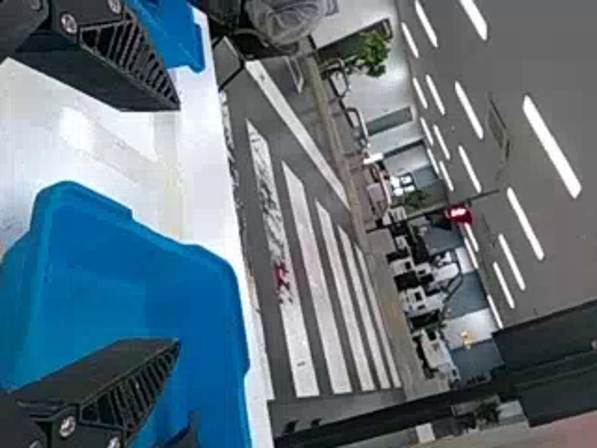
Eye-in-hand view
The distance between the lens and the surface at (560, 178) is 4.28 m.
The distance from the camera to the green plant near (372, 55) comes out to 7.77 m.
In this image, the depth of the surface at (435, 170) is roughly 8.24 m.
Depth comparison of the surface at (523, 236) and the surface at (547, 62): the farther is the surface at (523, 236).
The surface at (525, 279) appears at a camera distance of 7.60 m.
